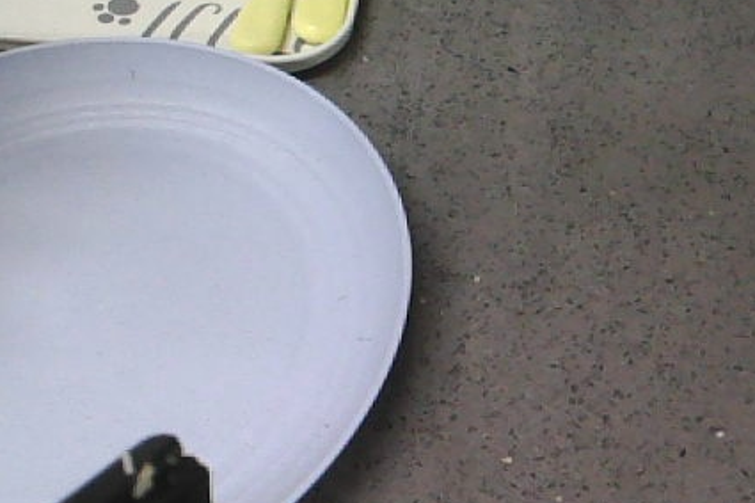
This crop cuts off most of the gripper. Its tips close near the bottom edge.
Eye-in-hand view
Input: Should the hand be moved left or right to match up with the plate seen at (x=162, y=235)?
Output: left
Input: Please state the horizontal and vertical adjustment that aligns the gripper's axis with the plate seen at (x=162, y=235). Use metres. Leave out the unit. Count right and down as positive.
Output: [-0.121, 0.039]
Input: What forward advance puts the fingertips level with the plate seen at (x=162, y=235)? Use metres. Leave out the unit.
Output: 0.211
